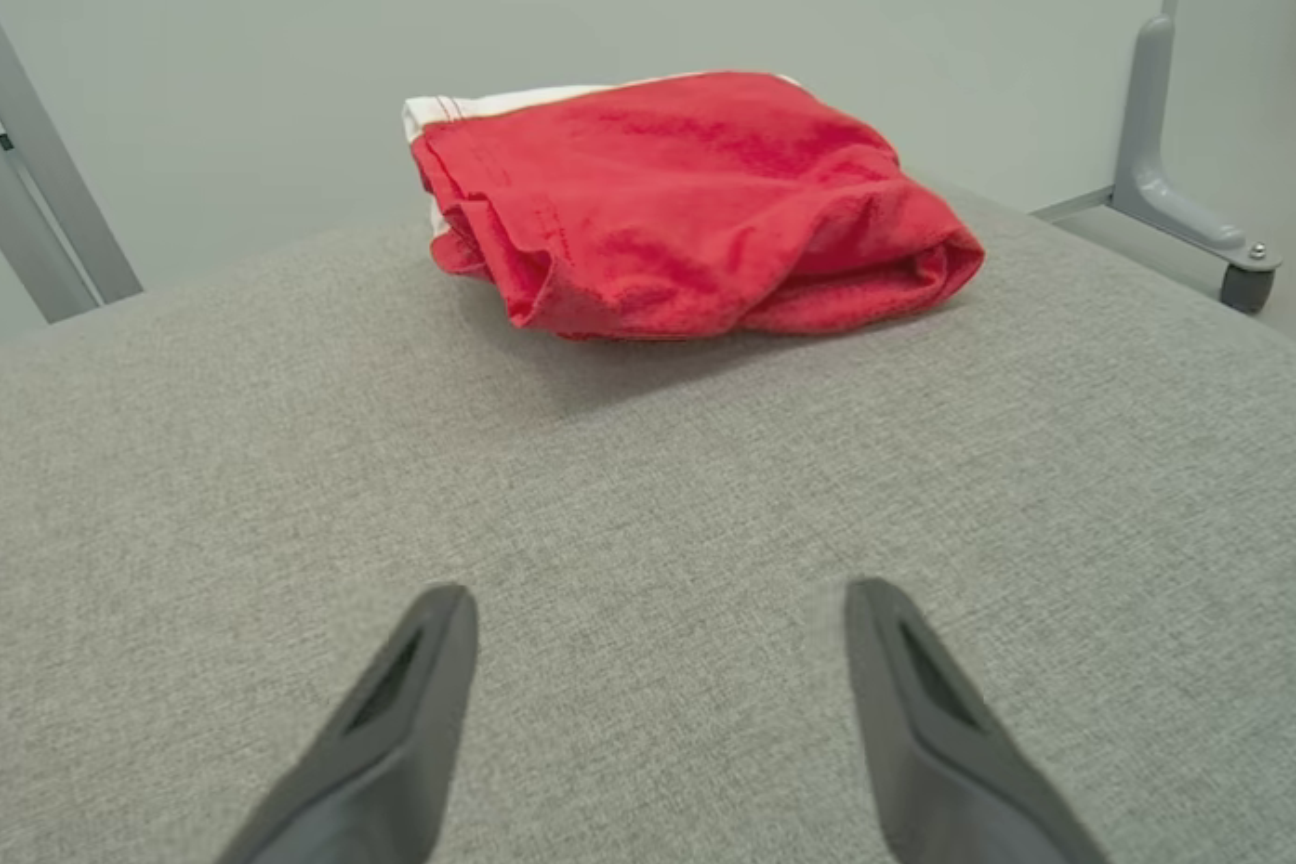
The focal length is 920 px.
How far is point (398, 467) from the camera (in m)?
0.269
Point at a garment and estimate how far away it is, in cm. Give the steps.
Pixel: (672, 209)
Opposite edges: (432, 216), (935, 196)
Apparent span = √((935 - 432)² + (216 - 196)²) = 503 px
True span ≈ 16.0 cm
Distance from the camera = focal length · true span / apparent span = 920 · 16.0 / 503 = 29.3 cm
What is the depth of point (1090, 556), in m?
0.215
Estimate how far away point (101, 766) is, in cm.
20.6
